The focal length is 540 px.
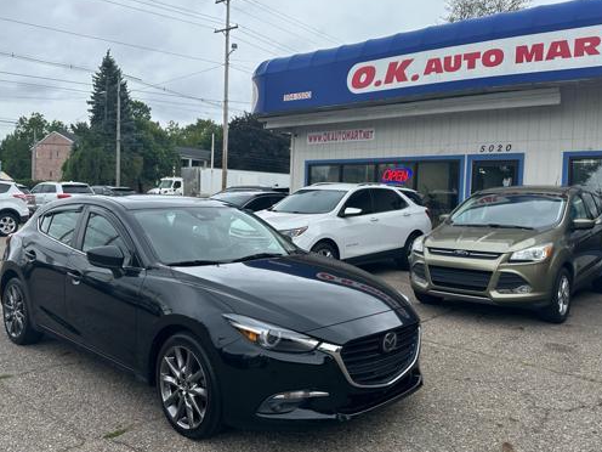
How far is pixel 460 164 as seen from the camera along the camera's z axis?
43.3 ft

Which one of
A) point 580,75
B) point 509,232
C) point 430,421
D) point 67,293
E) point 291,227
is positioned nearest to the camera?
point 430,421

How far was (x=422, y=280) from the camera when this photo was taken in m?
7.31

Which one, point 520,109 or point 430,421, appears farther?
point 520,109

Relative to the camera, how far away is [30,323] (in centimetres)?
525

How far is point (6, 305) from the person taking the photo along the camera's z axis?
18.5 feet

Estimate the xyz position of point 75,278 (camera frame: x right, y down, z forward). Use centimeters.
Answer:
(-189, 44, 451)

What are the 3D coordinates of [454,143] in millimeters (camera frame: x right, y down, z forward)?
(3726, -1991, 13237)

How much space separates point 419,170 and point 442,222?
606 cm

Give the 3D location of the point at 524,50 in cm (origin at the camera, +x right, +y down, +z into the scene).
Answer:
(456, -358, 1111)

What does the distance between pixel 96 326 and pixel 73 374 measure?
72 centimetres

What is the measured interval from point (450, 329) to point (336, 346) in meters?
3.60

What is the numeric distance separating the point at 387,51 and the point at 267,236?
965cm

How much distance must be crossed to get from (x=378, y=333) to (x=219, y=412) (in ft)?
3.60

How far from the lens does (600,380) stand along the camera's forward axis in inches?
191

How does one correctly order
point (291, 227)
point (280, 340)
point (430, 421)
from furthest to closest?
point (291, 227)
point (430, 421)
point (280, 340)

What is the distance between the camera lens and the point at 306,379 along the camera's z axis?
3192 mm

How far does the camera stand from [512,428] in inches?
151

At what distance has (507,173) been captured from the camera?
12545 millimetres

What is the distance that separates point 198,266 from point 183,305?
19.7 inches

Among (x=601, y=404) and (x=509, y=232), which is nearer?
(x=601, y=404)

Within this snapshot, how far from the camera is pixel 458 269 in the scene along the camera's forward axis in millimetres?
6876

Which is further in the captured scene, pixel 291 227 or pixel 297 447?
pixel 291 227
